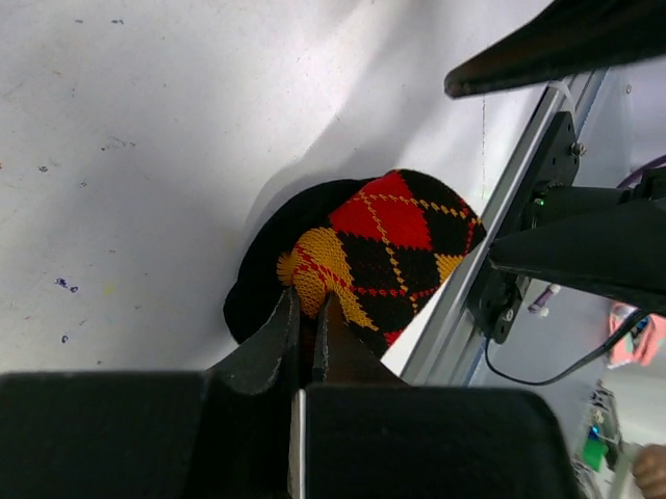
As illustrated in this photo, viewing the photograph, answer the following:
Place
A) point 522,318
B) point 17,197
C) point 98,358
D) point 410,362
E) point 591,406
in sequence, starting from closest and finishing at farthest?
point 17,197, point 98,358, point 410,362, point 522,318, point 591,406

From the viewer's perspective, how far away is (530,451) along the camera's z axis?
0.030 meters

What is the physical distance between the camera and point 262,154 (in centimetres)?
15.5

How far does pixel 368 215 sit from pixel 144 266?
0.076 meters

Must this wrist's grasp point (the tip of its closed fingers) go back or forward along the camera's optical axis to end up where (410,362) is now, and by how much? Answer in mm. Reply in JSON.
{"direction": "forward", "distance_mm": 103}

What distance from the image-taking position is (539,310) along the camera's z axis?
0.379 m

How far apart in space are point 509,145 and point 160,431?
31.7 centimetres

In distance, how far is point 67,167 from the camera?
11.2 cm

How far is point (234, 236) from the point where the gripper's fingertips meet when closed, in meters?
0.038

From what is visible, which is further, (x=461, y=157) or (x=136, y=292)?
(x=461, y=157)

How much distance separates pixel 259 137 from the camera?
15.2 centimetres

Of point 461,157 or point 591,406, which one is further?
point 591,406

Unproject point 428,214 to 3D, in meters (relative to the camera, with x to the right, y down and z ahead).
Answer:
(0.033, -0.013, 0.140)

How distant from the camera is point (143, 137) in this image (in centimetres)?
12.4

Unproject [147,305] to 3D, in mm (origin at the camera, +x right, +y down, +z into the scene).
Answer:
(-61, 17, 133)

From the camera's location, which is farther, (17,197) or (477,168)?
(477,168)

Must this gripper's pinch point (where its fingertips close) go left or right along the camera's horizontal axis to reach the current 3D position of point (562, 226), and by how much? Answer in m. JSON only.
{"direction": "right", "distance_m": 0.094}

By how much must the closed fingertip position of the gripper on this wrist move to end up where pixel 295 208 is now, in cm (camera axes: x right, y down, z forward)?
(-0.8, -3.5, 1.1)

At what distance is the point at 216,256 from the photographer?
14.8 centimetres

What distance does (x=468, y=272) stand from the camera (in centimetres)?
28.1

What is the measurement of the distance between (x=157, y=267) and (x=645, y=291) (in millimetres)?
151

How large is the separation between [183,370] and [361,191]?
91 millimetres

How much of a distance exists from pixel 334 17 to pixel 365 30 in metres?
0.019

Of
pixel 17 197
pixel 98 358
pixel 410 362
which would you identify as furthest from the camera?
pixel 410 362

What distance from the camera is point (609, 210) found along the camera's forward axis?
0.151 metres

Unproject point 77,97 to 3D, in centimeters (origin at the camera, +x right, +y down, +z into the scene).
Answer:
(-7.0, -4.3, 11.1)
